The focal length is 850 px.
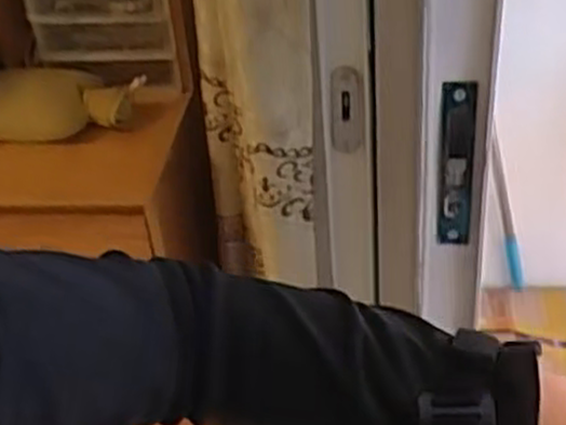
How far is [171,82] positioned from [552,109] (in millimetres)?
724

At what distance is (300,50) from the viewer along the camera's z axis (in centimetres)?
104.8

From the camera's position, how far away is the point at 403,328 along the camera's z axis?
40.3 cm

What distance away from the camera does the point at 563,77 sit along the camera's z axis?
1553 mm

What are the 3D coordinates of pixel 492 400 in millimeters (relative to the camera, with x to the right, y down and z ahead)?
(95, 85, 386)

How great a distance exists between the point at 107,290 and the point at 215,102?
0.928 meters

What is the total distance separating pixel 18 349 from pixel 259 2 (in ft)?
2.754

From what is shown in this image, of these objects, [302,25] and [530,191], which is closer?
[302,25]

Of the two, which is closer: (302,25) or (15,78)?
(302,25)

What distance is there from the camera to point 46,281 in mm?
345

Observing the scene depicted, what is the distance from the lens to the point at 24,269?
13.38 inches

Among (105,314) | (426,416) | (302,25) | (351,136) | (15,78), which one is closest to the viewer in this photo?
(105,314)

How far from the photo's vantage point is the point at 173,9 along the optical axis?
4.303ft

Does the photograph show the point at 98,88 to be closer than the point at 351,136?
No

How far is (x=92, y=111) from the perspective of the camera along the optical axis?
4.290ft

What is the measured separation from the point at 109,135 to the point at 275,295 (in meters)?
0.953

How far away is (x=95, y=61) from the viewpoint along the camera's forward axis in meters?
1.359

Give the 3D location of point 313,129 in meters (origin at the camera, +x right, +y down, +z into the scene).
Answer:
(0.039, -0.106, 1.087)

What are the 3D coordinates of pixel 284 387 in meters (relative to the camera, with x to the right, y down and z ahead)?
(0.001, 0.082, 0.401)

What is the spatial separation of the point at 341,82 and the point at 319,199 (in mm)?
534

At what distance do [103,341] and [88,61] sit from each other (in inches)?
42.48

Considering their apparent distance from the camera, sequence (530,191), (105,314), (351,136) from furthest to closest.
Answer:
(530,191)
(351,136)
(105,314)

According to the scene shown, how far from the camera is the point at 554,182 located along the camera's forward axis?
164.5cm
